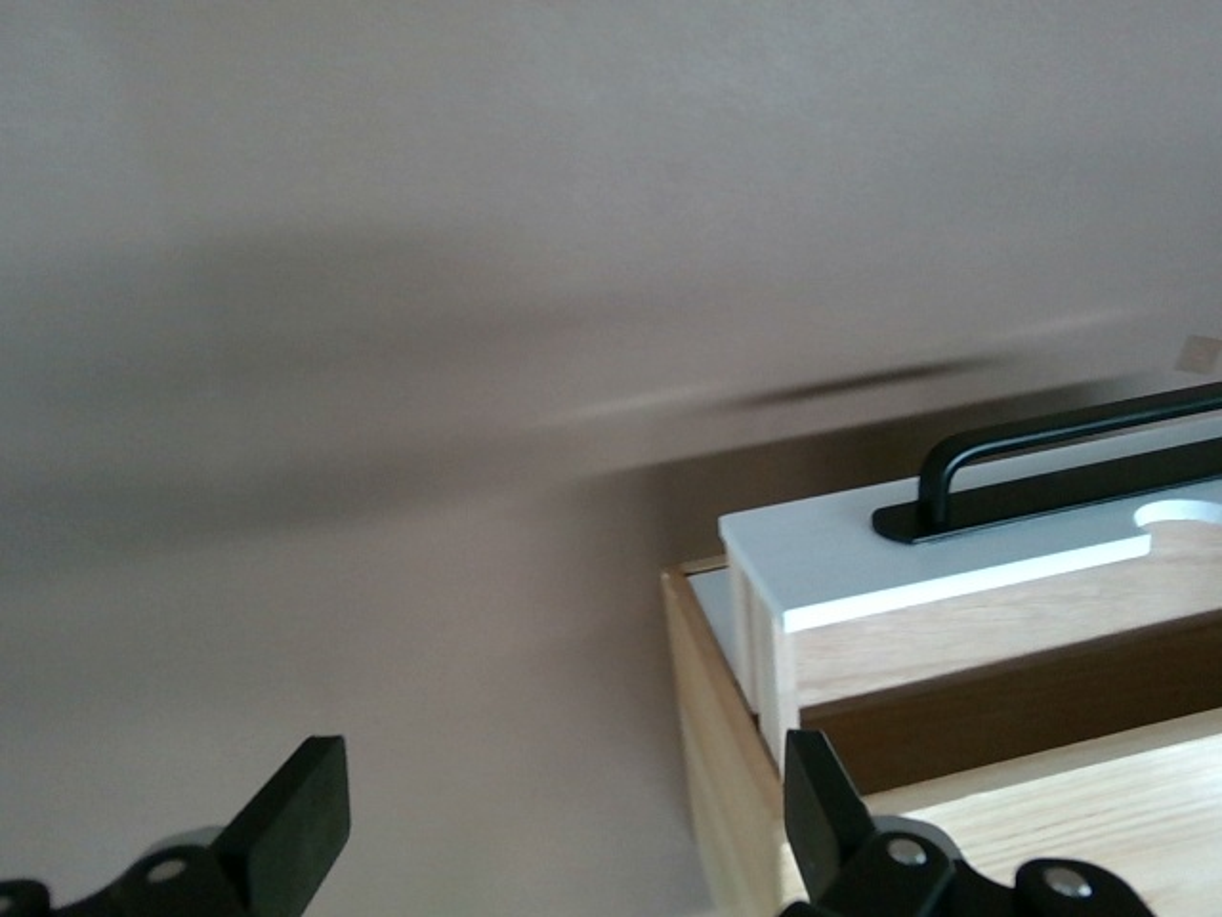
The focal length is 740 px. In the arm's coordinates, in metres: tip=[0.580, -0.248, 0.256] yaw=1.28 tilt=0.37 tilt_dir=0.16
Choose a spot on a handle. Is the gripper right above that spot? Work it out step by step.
Handle: at (923, 520)
Going straight down, the gripper lands at: (514, 385)
Offset right in the picture ≈ 0.152 m
Offset up in the picture ≈ -0.016 m
Picture right, in the arm's axes = (cos(yaw), sin(yaw)) = (cos(1.28), sin(1.28)) = (0.287, 0.958)
Picture up, in the arm's axes = (-sin(yaw), cos(yaw)) = (-0.958, 0.287)
Move = offset right × picture right + offset up × picture up = 0.152 × (0.287, 0.958) + (-0.016) × (-0.958, 0.287) = (0.059, 0.141) m
New position = tip + move = (0.580, -0.248) + (0.059, 0.141) = (0.639, -0.107) m
Length of the move = √(0.059² + 0.141²) = 0.153 m
Lined up (within 0.02 m)? 0.153 ≥ 0.02, so no
